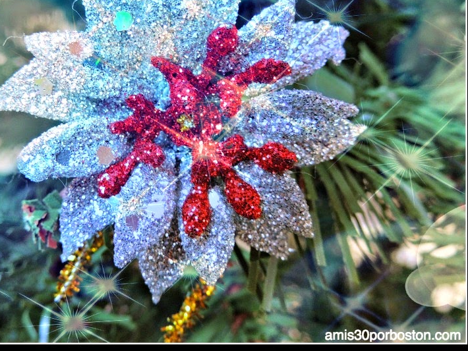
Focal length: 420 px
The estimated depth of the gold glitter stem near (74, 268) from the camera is 143 mm.
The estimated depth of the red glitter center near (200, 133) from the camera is 116 mm.
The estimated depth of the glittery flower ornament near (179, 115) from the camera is 112 mm.
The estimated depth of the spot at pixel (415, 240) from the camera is 146 mm.
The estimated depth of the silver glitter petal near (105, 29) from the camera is 113 mm.
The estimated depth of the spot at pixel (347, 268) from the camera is 147 mm.
